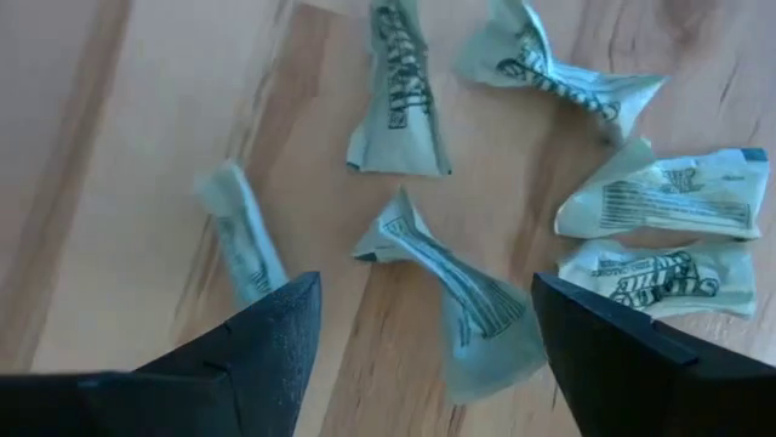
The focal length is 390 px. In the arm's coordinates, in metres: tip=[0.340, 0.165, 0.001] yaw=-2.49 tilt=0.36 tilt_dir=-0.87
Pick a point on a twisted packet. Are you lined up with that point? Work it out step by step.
Twisted packet: pixel (455, 291)
Spot straight below the gripper: (434, 286)
Offset right in the image ≈ 0.005 m
Offset up in the image ≈ 0.000 m
Image right, in the arm's axes = (cos(yaw), sin(yaw)) = (cos(-2.49), sin(-2.49)) = (-0.795, -0.606)
Image up, in the arm's axes = (-sin(yaw), cos(yaw)) = (0.606, -0.795)
Move = offset right × image right + offset up × image up = 0.005 × (-0.795, -0.606) + 0.000 × (0.606, -0.795) = (-0.004, -0.003) m
Goal = tip + move = (0.340, 0.165) + (-0.004, -0.003) = (0.336, 0.162) m
Length of the move = √((-0.004)² + (-0.003)²) = 0.005 m
Lined up (within 0.02 m)? 0.005 < 0.02, so yes
